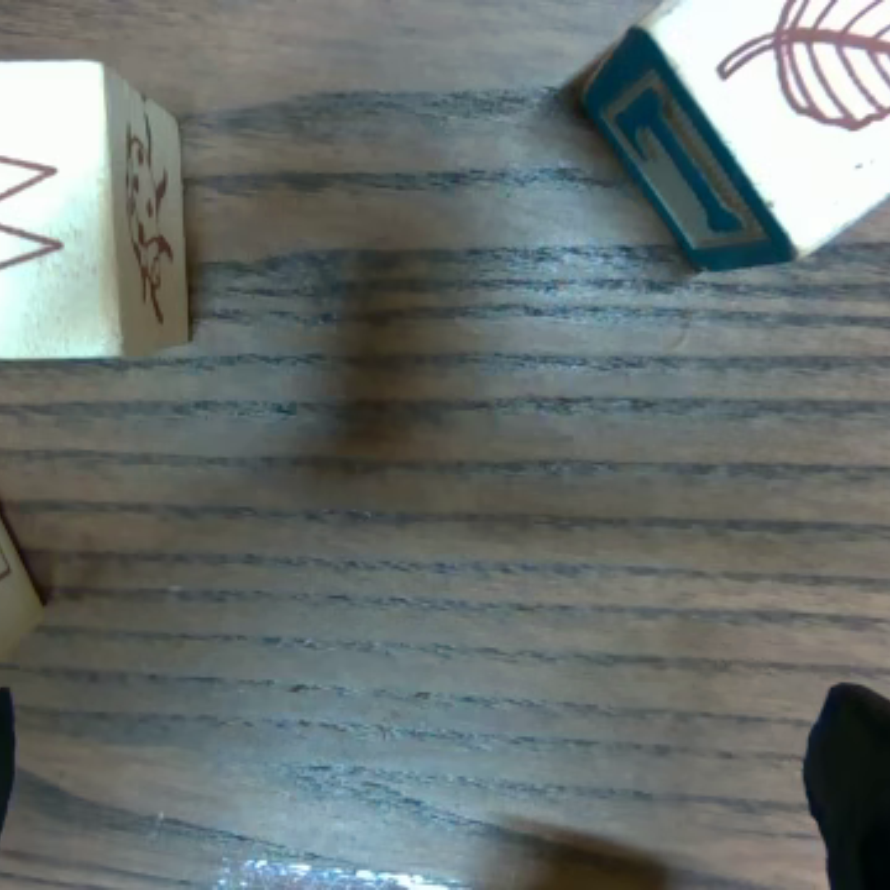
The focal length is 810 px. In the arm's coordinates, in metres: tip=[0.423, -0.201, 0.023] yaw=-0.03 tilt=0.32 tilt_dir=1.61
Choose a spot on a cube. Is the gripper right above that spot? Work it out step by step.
Cube: at (6, 156)
Spot straight below the gripper: (377, 644)
Offset right in the picture ≈ -0.039 m
Offset up in the picture ≈ 0.065 m
Picture right, in the arm's axes = (cos(yaw), sin(yaw)) = (cos(-0.03), sin(-0.03)) = (1.000, -0.030)
Picture up, in the arm's axes = (-sin(yaw), cos(yaw)) = (0.030, 1.000)
Move = offset right · picture right + offset up · picture up = -0.039 · (1.000, -0.030) + 0.065 · (0.030, 1.000) = (-0.037, 0.066) m
Goal = tip + move = (0.423, -0.201) + (-0.037, 0.066) = (0.386, -0.135) m
Distance to move = √((-0.037)² + 0.066²) = 0.076 m
Lined up (within 0.02 m)? 0.076 ≥ 0.02, so no
